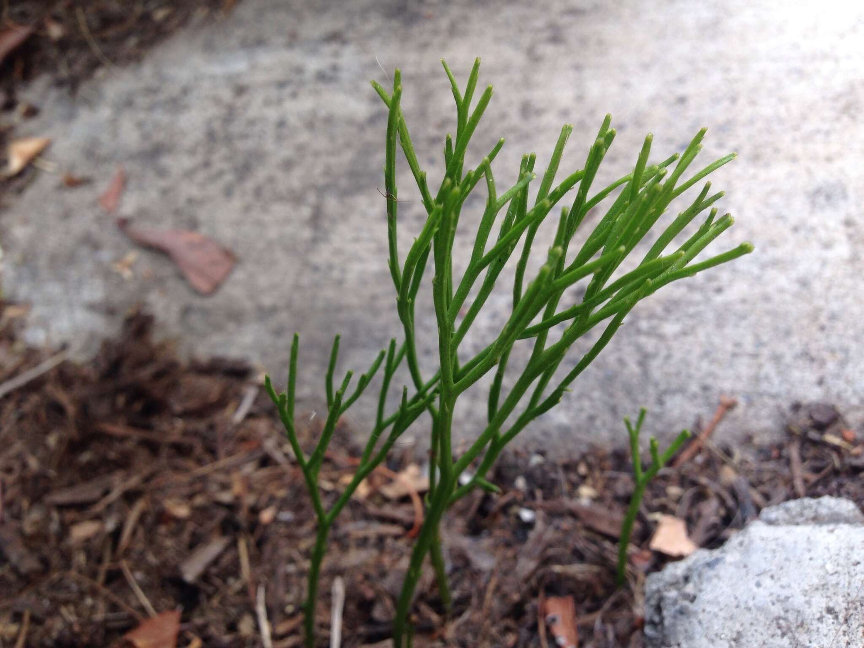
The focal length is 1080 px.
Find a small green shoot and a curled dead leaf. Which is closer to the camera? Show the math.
Small green shoot: pixel (641, 484), depth ≈ 30.0 cm
Curled dead leaf: pixel (187, 254), depth ≈ 44.0 cm
Comparison: 30.0 < 44.0
Closer to the camera: small green shoot
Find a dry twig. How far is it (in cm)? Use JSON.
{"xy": [705, 432], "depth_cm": 35.5}
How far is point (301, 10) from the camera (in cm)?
50.9
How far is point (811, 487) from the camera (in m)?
0.33
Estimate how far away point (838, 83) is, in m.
0.40
